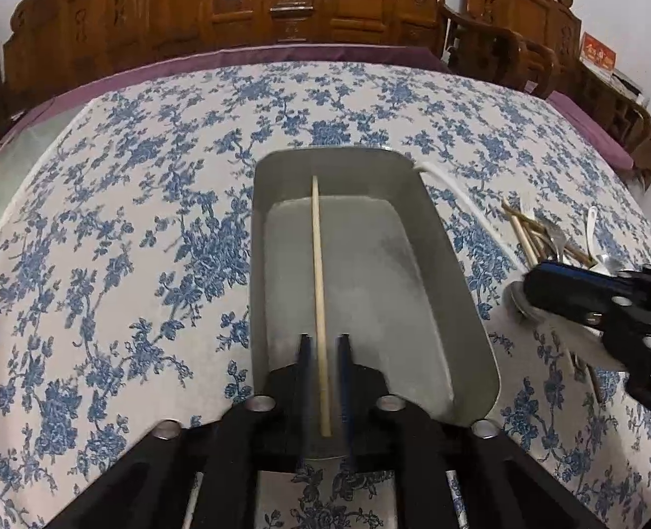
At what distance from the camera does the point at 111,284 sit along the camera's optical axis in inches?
8.30

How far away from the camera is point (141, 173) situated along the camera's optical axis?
29.0 centimetres

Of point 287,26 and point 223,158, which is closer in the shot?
point 223,158

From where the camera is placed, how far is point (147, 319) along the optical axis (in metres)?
0.197

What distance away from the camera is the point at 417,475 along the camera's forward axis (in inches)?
2.05

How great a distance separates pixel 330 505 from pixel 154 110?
525mm

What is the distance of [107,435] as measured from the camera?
0.474 feet

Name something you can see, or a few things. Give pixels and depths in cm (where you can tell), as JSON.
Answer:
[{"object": "matt grey metal tray", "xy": [465, 327], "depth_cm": 16.7}, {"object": "pale wooden chopstick", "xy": [318, 287]}]

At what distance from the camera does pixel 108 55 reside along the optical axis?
0.809m

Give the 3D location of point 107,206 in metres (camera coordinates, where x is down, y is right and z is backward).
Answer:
(-0.062, -0.231, -0.261)

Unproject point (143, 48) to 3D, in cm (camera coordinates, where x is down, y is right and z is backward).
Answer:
(-86.3, -72.4, -83.3)

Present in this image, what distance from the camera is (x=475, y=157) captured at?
1.093 feet

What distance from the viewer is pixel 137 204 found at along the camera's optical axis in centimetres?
26.2

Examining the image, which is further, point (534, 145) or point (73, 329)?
point (534, 145)

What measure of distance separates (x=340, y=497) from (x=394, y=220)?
215 mm

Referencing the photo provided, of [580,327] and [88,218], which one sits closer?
[580,327]

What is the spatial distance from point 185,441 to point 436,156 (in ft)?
1.159

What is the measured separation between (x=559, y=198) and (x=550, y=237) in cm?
11.4
